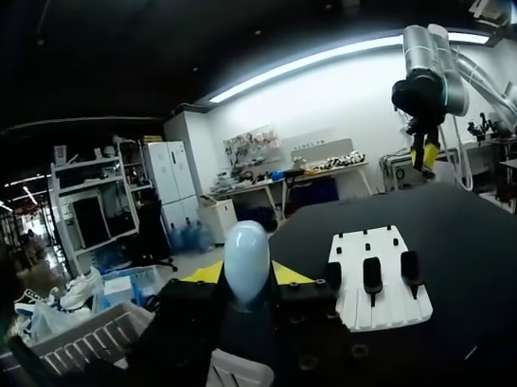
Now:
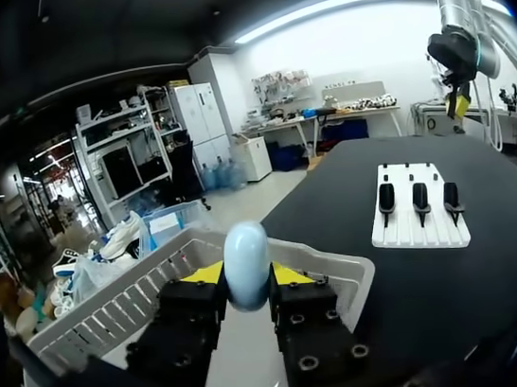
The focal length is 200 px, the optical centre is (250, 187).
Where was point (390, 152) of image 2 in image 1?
[349, 218]
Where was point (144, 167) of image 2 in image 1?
[113, 221]
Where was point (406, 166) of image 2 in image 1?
[364, 232]
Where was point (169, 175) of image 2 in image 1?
[136, 232]
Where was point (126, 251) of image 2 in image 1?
[85, 304]
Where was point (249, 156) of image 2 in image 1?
[217, 219]
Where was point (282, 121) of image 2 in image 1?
[251, 183]
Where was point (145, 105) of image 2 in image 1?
[118, 157]
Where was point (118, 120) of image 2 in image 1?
[92, 168]
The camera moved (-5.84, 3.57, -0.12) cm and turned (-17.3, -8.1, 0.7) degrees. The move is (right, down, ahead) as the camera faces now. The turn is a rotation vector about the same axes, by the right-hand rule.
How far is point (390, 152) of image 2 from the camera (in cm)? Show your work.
Same point in image 1: (349, 218)
Lens distortion: too large to triangulate
Estimated depth ≈ 51.2 cm
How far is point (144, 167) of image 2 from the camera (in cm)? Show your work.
Same point in image 1: (113, 221)
Lens distortion: too large to triangulate
Estimated depth ≈ 263.5 cm
